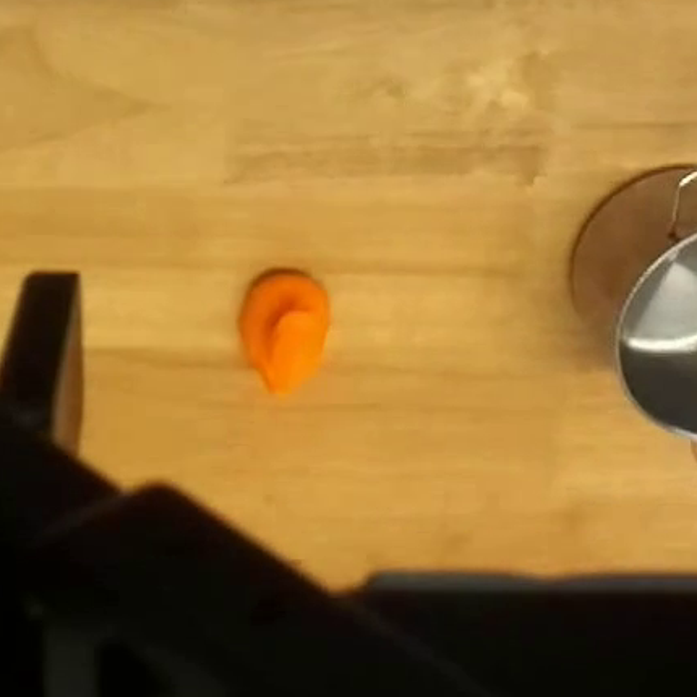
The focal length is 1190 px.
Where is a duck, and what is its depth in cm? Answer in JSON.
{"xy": [286, 334], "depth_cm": 48.7}
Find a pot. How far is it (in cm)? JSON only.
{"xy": [667, 315], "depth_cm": 51.8}
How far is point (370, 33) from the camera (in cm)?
48.2
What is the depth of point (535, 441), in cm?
55.1
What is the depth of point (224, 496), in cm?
56.4
